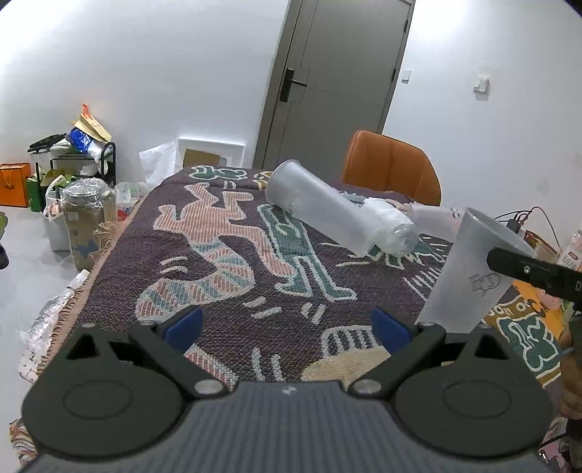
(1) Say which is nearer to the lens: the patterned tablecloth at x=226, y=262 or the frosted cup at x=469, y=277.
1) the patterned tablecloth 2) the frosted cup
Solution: 2
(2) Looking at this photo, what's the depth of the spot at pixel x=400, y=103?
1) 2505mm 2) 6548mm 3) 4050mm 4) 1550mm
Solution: 4
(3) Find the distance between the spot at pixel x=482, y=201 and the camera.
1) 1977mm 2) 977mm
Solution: 2
